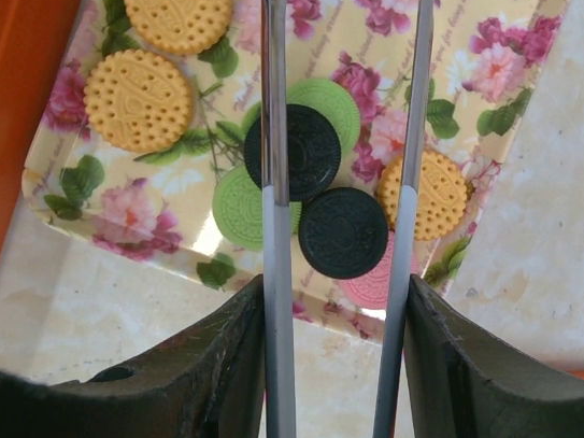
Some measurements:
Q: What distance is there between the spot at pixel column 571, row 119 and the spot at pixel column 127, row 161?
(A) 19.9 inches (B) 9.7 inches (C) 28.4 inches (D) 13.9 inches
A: B
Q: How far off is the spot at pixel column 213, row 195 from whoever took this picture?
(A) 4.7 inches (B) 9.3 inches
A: B
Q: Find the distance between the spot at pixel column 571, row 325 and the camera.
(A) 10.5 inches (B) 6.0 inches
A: A
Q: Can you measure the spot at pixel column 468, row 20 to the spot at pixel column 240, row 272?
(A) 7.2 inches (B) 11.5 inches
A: A
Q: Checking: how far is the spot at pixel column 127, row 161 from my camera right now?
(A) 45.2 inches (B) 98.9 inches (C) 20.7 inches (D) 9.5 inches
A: D
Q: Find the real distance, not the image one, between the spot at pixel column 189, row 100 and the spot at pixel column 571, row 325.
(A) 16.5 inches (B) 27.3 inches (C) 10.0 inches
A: C
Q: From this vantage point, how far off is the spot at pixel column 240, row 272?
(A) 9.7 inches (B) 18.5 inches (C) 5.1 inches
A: A
